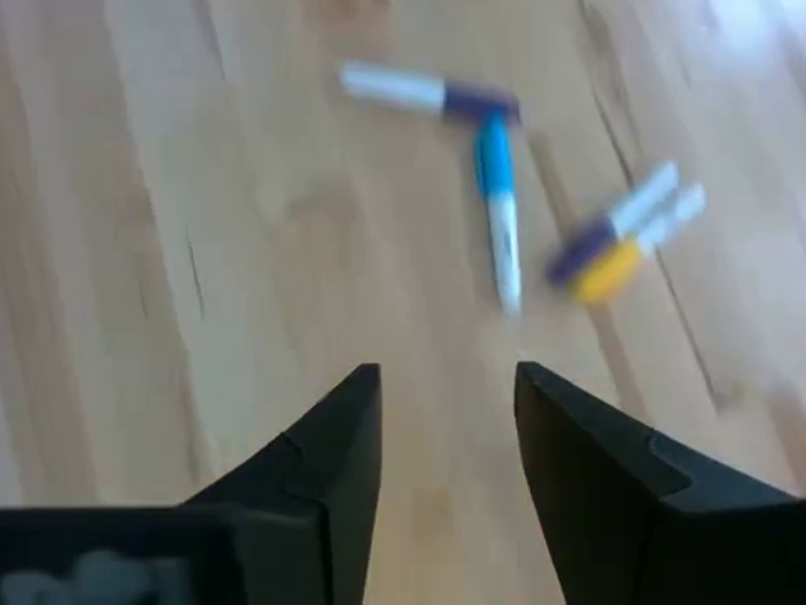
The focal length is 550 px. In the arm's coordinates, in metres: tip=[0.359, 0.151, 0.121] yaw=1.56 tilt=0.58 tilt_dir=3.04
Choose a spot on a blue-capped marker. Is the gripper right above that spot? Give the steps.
Blue-capped marker: pixel (494, 145)
Where the gripper would land: (413, 410)
Gap right in the image ≈ 0.038 m
Gap up in the image ≈ 0.120 m
Image right, in the arm's axes = (cos(yaw), sin(yaw)) = (cos(1.56), sin(1.56)) = (0.011, 1.000)
Image up, in the arm's axes = (-sin(yaw), cos(yaw)) = (-1.000, 0.011)
Move = gap right × image right + gap up × image up = 0.038 × (0.011, 1.000) + 0.120 × (-1.000, 0.011) = (-0.120, 0.039) m
New position = tip + move = (0.359, 0.151) + (-0.120, 0.039) = (0.239, 0.190) m
Distance to move = √((-0.120)² + 0.039²) = 0.126 m
Lined up (within 0.02 m)? 0.126 ≥ 0.02, so no
